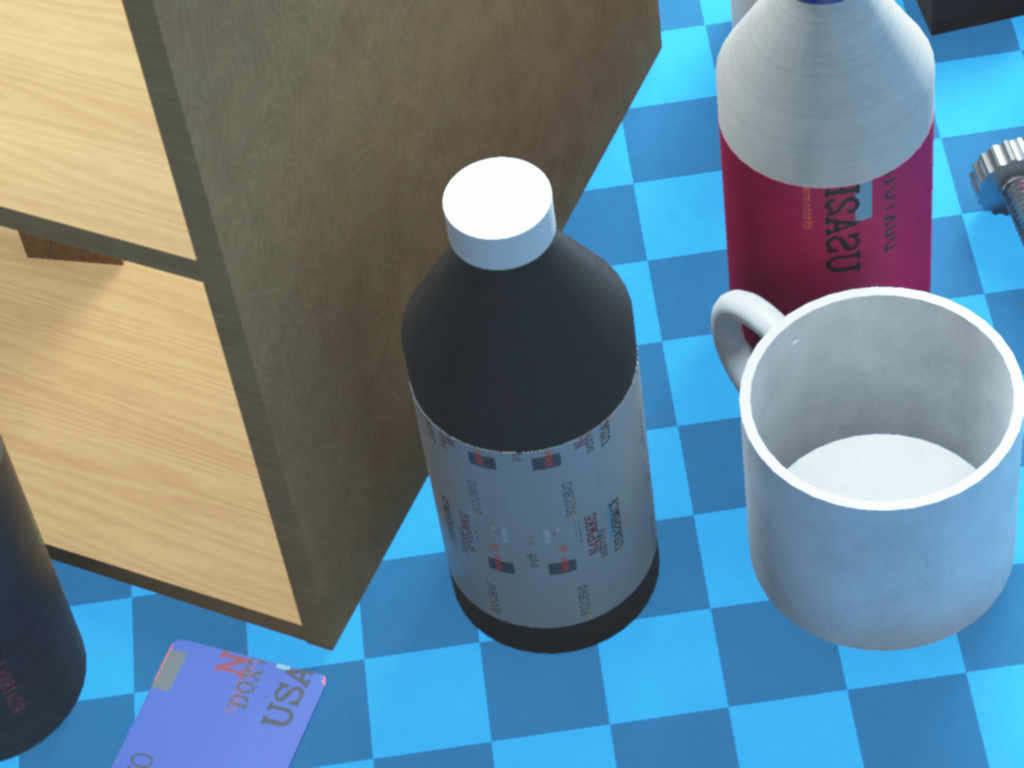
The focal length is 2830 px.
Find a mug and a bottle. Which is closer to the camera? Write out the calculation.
Mug: pixel (880, 436), depth ≈ 93.1 cm
Bottle: pixel (532, 419), depth ≈ 80.1 cm
Depths: 80.1 < 93.1
Closer to the camera: bottle
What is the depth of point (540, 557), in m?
0.85
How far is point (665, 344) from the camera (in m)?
0.97
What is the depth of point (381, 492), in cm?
90.9
